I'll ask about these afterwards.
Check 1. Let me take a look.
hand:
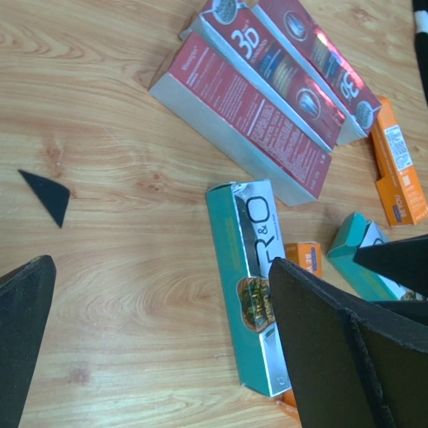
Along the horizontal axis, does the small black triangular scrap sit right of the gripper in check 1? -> No
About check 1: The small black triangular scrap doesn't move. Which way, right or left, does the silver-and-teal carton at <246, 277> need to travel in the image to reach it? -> left
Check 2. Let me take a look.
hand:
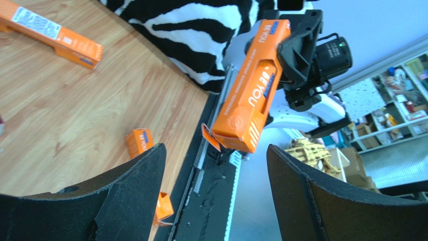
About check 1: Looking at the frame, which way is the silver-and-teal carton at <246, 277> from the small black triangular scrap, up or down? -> down
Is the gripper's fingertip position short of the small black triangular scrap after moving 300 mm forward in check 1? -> No
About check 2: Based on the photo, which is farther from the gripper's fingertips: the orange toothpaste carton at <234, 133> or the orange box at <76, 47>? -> orange box
